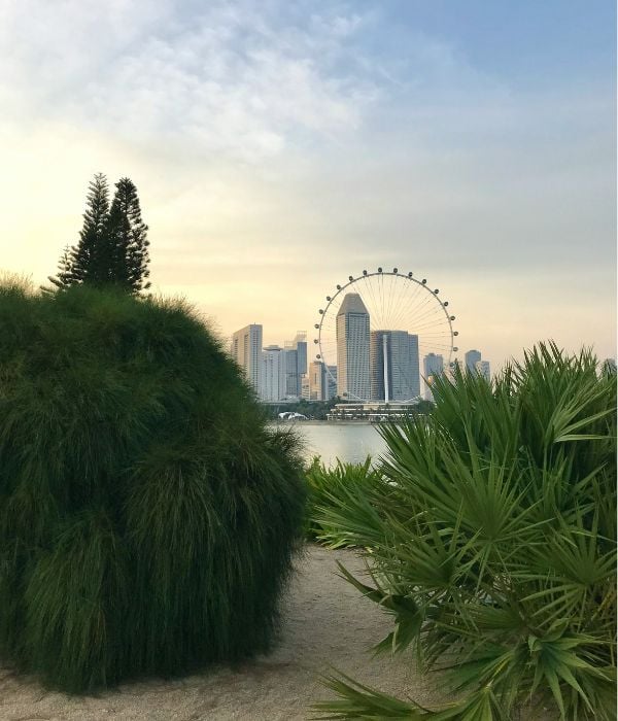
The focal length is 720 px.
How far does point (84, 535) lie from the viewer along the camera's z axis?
13.1 feet

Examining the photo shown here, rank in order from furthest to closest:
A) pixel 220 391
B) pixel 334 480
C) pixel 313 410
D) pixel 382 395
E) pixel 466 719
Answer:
pixel 382 395, pixel 313 410, pixel 334 480, pixel 220 391, pixel 466 719

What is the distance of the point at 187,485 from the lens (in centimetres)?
404

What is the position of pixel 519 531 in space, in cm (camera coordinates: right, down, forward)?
(98, 80, 335)

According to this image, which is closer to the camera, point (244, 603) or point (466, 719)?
point (466, 719)

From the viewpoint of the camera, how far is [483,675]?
3.33 meters

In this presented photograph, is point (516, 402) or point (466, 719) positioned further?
point (516, 402)

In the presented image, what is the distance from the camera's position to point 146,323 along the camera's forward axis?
15.7ft

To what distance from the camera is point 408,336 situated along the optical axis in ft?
126

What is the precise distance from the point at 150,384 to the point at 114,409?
1.01ft

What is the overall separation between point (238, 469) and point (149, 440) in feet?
1.86

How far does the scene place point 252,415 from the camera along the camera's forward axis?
15.3ft

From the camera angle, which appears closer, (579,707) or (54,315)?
(579,707)

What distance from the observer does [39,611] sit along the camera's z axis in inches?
152

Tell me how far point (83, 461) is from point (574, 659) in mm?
2709

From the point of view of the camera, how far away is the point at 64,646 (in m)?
3.91

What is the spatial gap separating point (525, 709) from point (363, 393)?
3484 centimetres

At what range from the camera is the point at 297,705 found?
13.0 ft

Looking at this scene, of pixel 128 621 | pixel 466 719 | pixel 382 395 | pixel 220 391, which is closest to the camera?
pixel 466 719

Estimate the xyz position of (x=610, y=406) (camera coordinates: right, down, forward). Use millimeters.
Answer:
(1659, 252, 3965)

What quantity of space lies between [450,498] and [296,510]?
1.13 meters

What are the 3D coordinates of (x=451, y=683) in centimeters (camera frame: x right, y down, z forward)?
(76, 172, 383)

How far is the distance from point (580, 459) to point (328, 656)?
7.19 ft
